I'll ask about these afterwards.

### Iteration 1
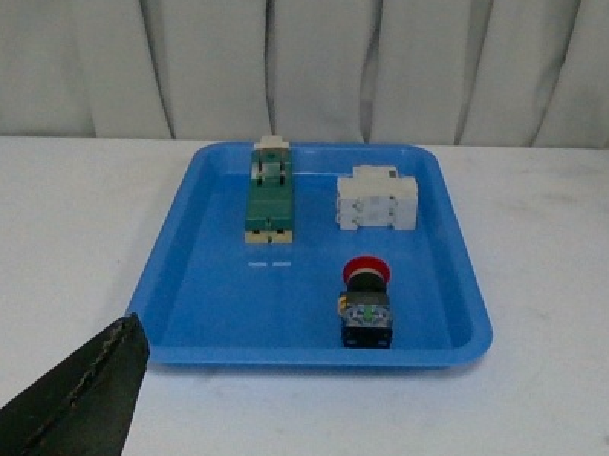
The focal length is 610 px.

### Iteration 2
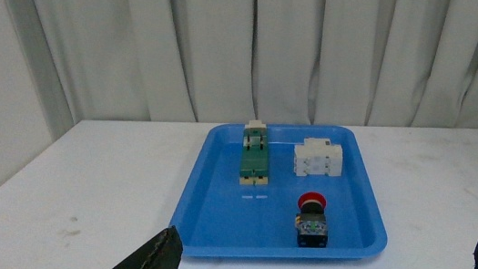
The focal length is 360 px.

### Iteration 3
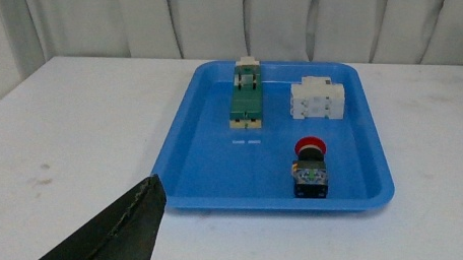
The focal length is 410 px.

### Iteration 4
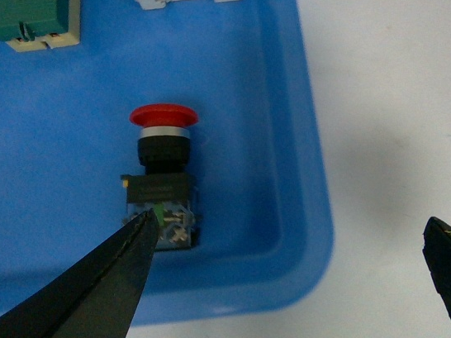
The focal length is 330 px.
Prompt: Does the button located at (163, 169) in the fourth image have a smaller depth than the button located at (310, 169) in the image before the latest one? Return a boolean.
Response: true

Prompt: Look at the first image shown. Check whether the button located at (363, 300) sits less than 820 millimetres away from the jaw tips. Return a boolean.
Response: true

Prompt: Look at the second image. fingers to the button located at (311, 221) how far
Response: 353 millimetres

